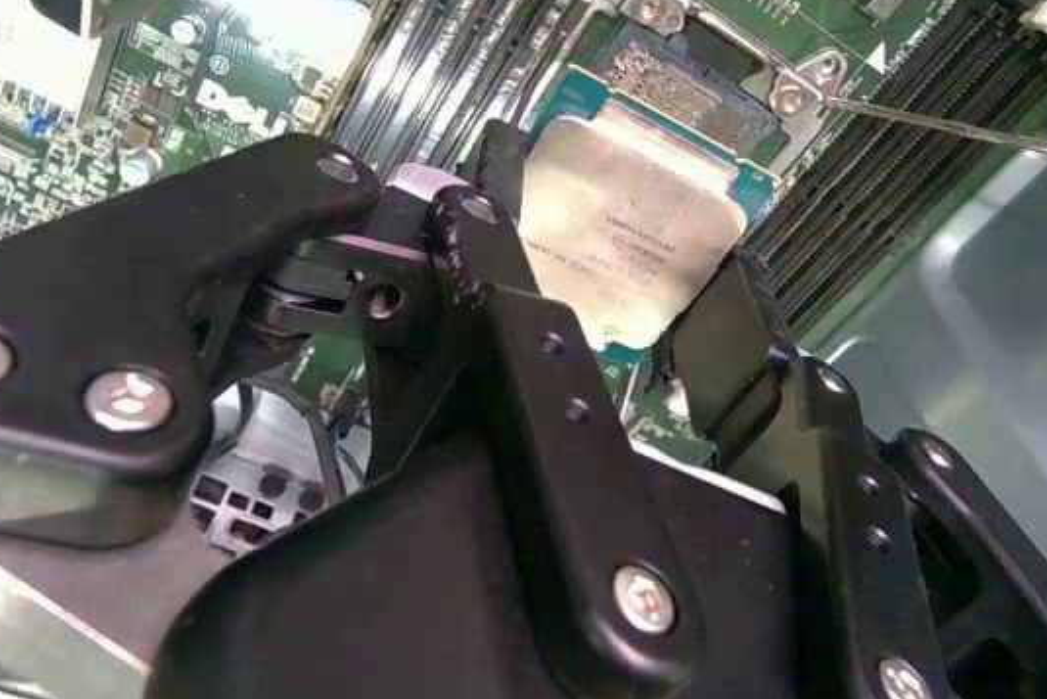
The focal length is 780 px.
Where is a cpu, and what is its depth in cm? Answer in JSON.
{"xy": [629, 224], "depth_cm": 14.3}
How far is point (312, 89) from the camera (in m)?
0.213
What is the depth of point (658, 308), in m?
0.151
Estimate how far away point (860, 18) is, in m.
0.202
